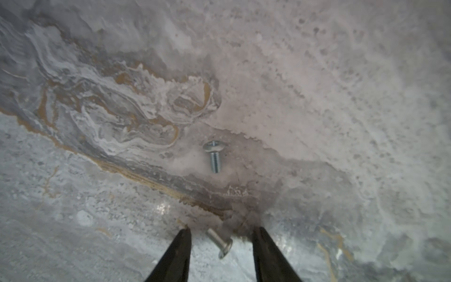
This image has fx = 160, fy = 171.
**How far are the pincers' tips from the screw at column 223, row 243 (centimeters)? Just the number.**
0.7

